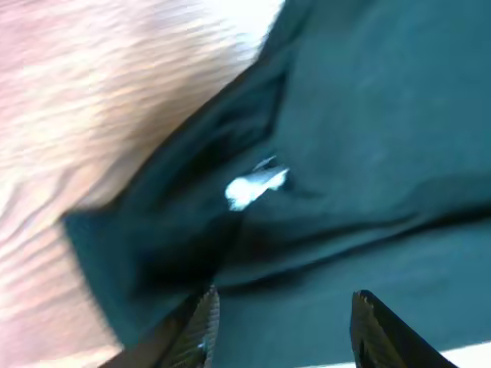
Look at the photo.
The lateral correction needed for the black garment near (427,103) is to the right.
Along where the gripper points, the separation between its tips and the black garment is 0.124 m.
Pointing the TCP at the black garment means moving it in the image up.
